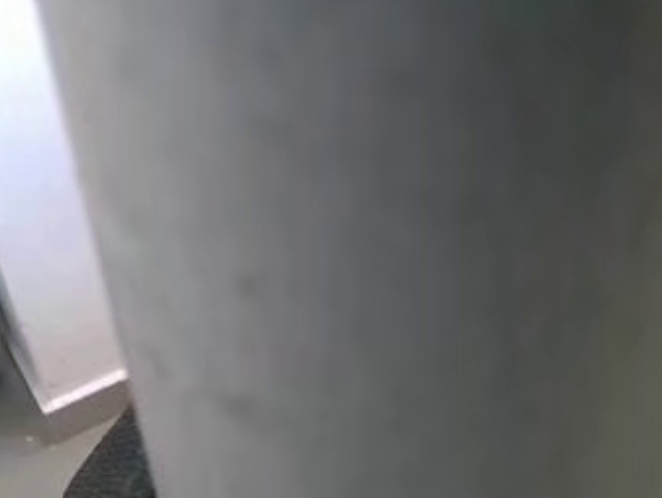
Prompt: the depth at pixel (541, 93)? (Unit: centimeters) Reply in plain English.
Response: 5.2 centimeters or so.

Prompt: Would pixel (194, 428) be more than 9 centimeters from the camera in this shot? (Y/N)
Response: N

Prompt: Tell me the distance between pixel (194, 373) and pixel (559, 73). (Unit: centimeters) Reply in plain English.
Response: Around 3.7 centimeters, point to point.

